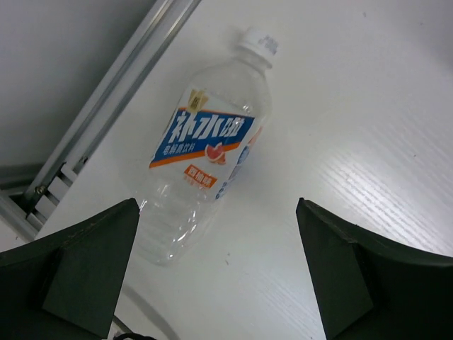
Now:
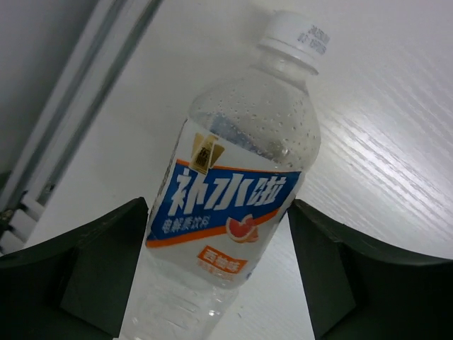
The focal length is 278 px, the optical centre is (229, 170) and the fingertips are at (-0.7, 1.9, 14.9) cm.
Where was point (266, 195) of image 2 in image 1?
[232, 130]
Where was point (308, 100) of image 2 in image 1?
[264, 81]
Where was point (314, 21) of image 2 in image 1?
[268, 33]
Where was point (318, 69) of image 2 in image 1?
[272, 64]
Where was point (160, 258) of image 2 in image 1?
[158, 174]
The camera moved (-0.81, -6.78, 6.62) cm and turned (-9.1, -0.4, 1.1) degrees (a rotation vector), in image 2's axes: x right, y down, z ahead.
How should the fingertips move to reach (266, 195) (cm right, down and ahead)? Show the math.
Same point in image 1: (232, 130)
Lens distortion: small
Without the rotation = (232, 130) rotated by (9.1, 0.4, -1.1) degrees = (233, 83)
Disparity in y = 83 − 195 = -112 px
Pixels from centre = 83 − 170 = -87 px
Depth = (focal length × move down − pixels from centre × move ahead) ÷ disparity = (278 × (-6.78) − (-87) × 6.62) ÷ (-112) = (-1884.84 − (-575.94)) ÷ (-112) = -1308.9 ÷ (-112) = 11.7 cm
Right of the camera = (x − centre x) × depth ÷ focal length = (266 − 229) × 11.7 ÷ 278 = 1.6 cm
Down from the camera = (y − centre y) × depth ÷ focal length = (195 − 170) × 11.7 ÷ 278 = 1.1 cm
Offset = (right, down, depth) − fingertips = (1.6, 1.1, 11.7) − (-0.7, 1.9, 14.9) = (2.3, -0.8, -3.2) cm
Between the fingers? no
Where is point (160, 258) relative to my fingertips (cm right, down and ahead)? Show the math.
Same point in image 1: (158, 174)
Lens distortion: small
Without the rotation = (158, 174) rotated by (9.1, 0.4, -1.1) degrees = (159, 131)
Disparity in y = 131 − 258 = -127 px
Pixels from centre = 131 − 170 = -39 px
Depth = (focal length × move down − pixels from centre × move ahead) ÷ disparity = (278 × (-6.78) − (-39) × 6.62) ÷ (-127) = (-1884.84 − (-258.18)) ÷ (-127) = -1626.66 ÷ (-127) = 12.8 cm
Right of the camera = (x − centre x) × depth ÷ focal length = (160 − 229) × 12.8 ÷ 278 = -3.2 cm
Down from the camera = (y − centre y) × depth ÷ focal length = (258 − 170) × 12.8 ÷ 278 = 4.1 cm
Offset = (right, down, depth) − fingertips = (-3.2, 4.1, 12.8) − (-0.7, 1.9, 14.9) = (-2.5, 2.2, -2.1) cm
Between the fingers? maybe
